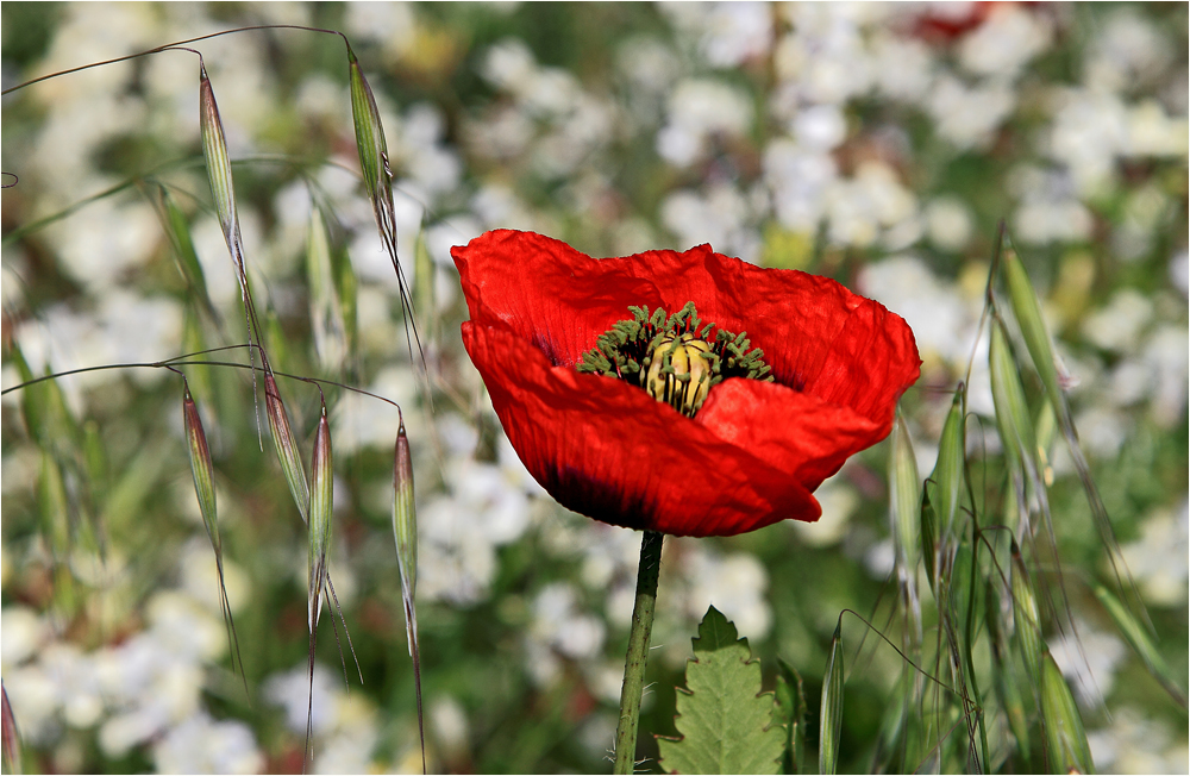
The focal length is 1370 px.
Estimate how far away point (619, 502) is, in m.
0.174
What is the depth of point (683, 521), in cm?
17.2
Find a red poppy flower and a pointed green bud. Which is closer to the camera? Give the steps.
Red poppy flower: pixel (655, 437), depth ≈ 16.7 cm
Pointed green bud: pixel (320, 514), depth ≈ 19.7 cm
Depths: 16.7 < 19.7
Closer to the camera: red poppy flower
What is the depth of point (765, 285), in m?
0.200
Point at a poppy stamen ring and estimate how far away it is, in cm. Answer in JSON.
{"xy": [675, 357], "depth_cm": 18.7}
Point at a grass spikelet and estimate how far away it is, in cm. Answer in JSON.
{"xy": [1060, 407], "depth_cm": 19.6}
